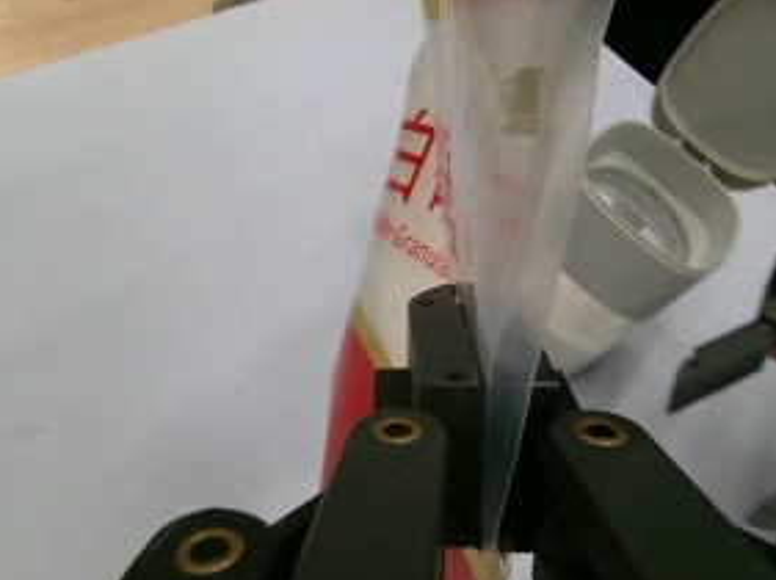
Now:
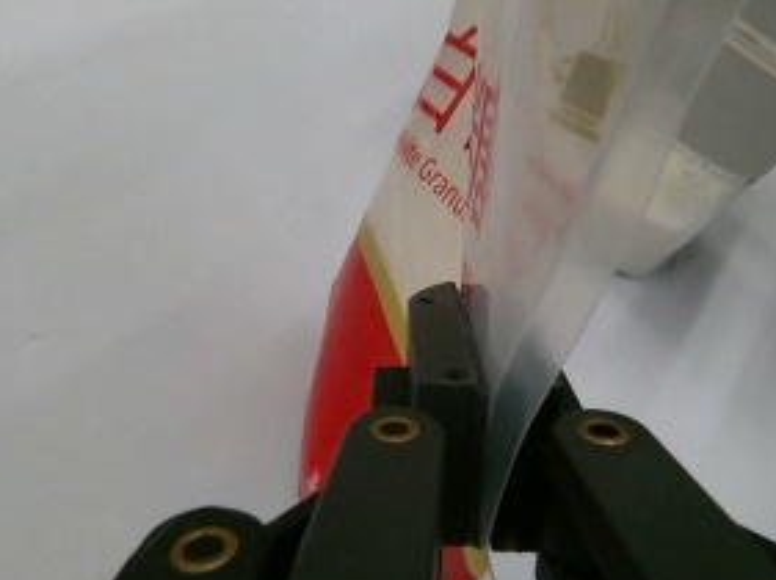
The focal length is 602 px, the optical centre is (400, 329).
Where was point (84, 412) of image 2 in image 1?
[75, 497]
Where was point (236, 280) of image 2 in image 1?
[207, 381]
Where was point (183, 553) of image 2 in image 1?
on the gripper
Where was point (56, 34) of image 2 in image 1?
[70, 151]
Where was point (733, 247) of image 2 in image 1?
[648, 348]
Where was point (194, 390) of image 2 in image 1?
[165, 479]
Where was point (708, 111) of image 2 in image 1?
[599, 270]
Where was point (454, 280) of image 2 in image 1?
hidden
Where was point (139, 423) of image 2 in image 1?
[119, 507]
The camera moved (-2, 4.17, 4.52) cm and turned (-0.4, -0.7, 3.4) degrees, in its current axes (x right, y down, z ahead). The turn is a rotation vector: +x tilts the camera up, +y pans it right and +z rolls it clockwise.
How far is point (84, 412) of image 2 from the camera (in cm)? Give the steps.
Match in image 1: (75, 497)
Lens distortion: small
With the camera's turn undone = (75, 497) rotated by (0.4, 0.7, -3.4) degrees = (95, 510)
Disparity in y = 510 − 412 = 98 px
Pixels from centre = 510 − 329 = 181 px
Depth = (focal length × move down − pixels from centre × move ahead) ÷ disparity = (602 × 4.17 − 181 × 4.52) ÷ 98 = (2510.34 − 818.12) ÷ 98 = 1692.22 ÷ 98 = 17.3 cm
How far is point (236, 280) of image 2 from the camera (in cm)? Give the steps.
Match in image 1: (207, 381)
Lens distortion: small
With the camera's turn undone = (207, 381) rotated by (0.4, 0.7, -3.4) degrees = (218, 388)
Disparity in y = 388 − 280 = 108 px
Pixels from centre = 388 − 329 = 59 px
Depth = (focal length × move down − pixels from centre × move ahead) ÷ disparity = (602 × 4.17 − 59 × 4.52) ÷ 108 = (2510.34 − 266.68) ÷ 108 = 2243.66 ÷ 108 = 20.8 cm
